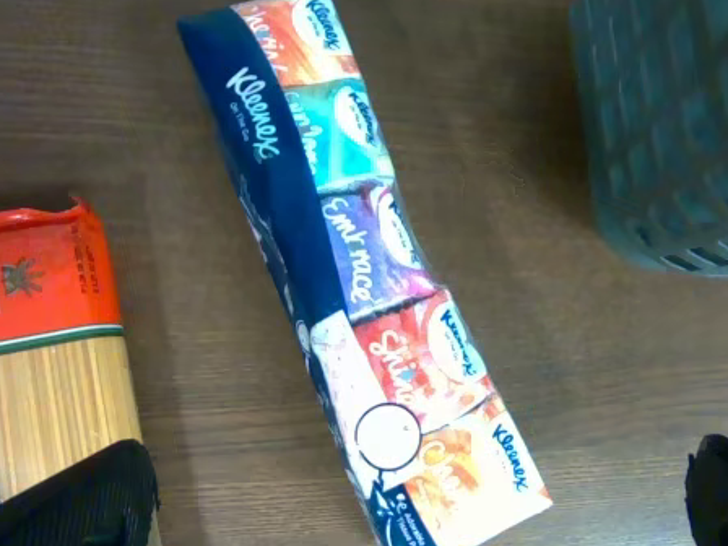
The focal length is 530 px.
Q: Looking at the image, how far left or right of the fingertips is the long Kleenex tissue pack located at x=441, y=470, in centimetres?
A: From here, 0.4 centimeters to the right.
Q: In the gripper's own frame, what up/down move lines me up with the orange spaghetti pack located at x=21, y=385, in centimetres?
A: Move 6.2 centimeters down.
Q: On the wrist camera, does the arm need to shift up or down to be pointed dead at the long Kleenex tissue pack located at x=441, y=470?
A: Camera frame says down.
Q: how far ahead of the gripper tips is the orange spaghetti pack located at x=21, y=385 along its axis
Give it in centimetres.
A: Something like 10.5 centimeters.
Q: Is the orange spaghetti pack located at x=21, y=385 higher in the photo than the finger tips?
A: Yes.
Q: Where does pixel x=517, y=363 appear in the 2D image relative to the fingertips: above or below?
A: In the 2D image, pixel x=517, y=363 is above the fingertips.
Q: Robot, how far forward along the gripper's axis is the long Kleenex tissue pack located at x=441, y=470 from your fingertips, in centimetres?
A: 8.9 centimeters in the pointing direction.
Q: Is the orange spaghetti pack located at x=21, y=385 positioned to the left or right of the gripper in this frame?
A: Left, that's it.
